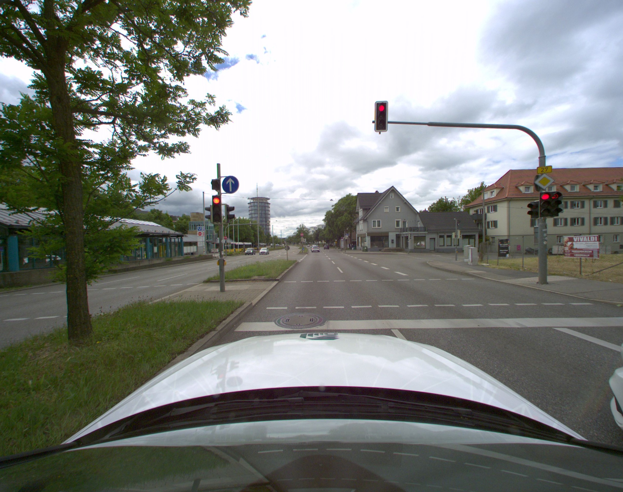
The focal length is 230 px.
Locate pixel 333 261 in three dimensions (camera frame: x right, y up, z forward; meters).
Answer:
(1.58, -1.50, 20.36)

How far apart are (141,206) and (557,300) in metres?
9.67

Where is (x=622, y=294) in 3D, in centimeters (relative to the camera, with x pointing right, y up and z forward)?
(839, -135, 637)

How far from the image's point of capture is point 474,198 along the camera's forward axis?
2121 inches

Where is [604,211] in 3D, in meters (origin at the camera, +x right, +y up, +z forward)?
(48.89, 5.55, 39.50)

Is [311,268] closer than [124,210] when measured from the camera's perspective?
No

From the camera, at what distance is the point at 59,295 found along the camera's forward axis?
8.84 meters

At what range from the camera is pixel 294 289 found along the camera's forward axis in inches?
320

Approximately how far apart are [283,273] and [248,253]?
4113 cm

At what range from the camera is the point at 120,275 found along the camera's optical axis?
16082 mm

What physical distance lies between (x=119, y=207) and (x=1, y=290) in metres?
13.3

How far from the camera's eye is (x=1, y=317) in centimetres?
594

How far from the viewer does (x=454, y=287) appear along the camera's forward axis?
8.19m

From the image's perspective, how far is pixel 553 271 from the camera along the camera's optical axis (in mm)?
10187

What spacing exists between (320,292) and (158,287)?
6745 millimetres

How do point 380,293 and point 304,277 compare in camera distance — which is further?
point 304,277

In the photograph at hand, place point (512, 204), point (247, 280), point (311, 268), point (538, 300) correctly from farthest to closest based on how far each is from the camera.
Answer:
point (512, 204) → point (311, 268) → point (247, 280) → point (538, 300)

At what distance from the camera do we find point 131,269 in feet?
60.3

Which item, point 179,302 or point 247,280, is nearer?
point 179,302

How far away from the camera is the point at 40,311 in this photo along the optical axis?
6.38 metres

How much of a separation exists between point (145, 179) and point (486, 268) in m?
15.0

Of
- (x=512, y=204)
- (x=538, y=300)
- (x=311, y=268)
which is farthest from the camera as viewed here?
(x=512, y=204)

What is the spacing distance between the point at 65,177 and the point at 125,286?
9.26 metres
